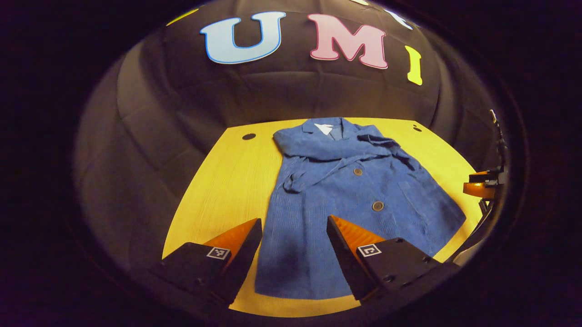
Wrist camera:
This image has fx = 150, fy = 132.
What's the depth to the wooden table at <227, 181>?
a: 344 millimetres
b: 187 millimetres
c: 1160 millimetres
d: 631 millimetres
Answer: a
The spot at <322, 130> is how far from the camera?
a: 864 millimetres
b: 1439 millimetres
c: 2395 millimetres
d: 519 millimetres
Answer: d
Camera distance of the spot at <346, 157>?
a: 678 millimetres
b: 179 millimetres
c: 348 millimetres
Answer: c
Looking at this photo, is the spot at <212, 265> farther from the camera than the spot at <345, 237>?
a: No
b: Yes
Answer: a
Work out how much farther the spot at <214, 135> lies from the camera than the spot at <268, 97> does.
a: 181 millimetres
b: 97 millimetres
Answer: b
